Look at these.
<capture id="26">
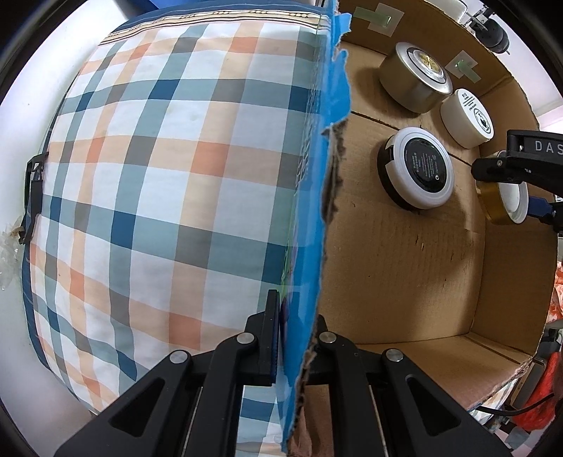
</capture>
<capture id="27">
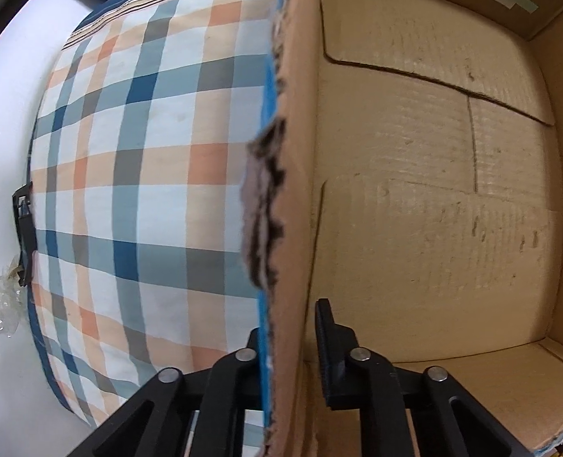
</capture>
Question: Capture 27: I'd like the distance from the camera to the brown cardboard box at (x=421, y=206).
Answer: Approx. 6 inches.

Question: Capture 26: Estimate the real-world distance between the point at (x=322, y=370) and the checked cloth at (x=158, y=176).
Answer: Approx. 7 inches.

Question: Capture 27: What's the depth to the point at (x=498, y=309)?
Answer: Approx. 5 inches.

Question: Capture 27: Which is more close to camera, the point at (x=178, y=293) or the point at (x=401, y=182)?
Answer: The point at (x=401, y=182).

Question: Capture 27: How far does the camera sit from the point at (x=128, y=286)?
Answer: Approx. 7 inches.

